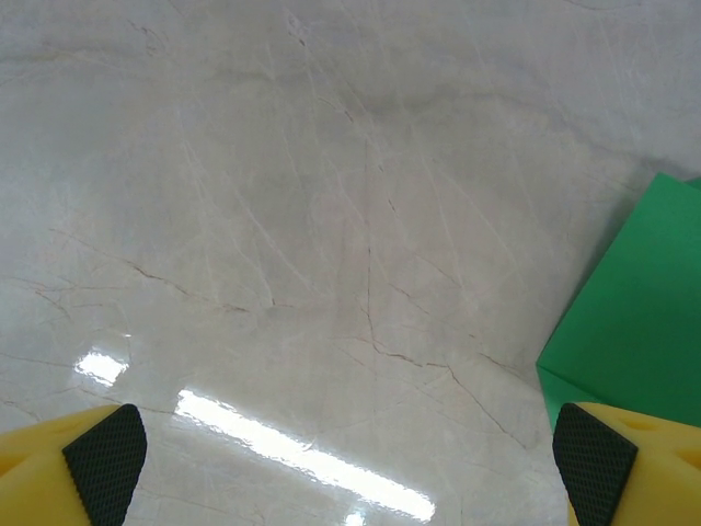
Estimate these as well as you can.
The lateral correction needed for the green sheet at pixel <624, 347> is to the right.
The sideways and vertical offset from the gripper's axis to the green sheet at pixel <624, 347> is 13.1 cm right and 5.1 cm down.
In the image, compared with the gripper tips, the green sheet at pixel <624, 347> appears higher.
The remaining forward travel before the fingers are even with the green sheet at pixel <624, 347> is 9.5 cm.
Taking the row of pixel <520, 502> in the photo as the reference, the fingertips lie above it.
